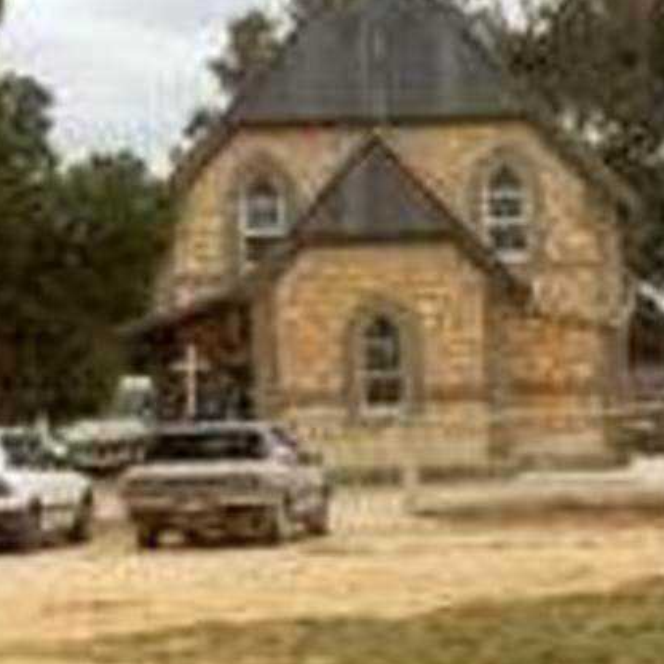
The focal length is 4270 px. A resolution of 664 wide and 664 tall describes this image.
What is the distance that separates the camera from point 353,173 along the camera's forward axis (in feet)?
248

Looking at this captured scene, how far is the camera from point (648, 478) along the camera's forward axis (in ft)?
232

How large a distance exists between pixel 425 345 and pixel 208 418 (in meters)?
5.03

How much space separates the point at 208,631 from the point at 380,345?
39452mm

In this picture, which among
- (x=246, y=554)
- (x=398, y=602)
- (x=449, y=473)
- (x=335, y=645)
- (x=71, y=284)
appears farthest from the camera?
(x=449, y=473)

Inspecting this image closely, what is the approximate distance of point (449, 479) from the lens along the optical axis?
2840 inches

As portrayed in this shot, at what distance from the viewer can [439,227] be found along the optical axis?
74.9 metres

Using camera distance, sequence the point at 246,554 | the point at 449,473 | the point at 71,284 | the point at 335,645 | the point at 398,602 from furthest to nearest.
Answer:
the point at 449,473
the point at 71,284
the point at 246,554
the point at 398,602
the point at 335,645

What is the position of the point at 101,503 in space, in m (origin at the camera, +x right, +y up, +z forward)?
(-3.76, -2.79, 69.68)

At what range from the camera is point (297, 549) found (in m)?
50.6

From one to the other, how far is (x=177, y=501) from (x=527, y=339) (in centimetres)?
2466

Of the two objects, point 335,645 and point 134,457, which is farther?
point 134,457

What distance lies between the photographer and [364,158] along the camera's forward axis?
75.1 m

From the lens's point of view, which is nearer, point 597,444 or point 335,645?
point 335,645

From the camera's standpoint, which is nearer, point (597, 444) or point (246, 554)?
point (246, 554)

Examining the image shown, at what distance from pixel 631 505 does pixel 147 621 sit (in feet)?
78.4

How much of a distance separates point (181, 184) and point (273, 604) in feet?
133

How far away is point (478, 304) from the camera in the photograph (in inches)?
2941

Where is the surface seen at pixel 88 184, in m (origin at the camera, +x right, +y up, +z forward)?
(-3.47, 2.10, 60.90)

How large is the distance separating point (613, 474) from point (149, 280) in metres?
12.9

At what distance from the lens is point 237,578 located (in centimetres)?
4452

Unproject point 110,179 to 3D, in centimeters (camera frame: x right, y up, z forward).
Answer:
(-315, 217, 6093)

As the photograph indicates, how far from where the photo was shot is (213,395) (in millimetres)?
79596
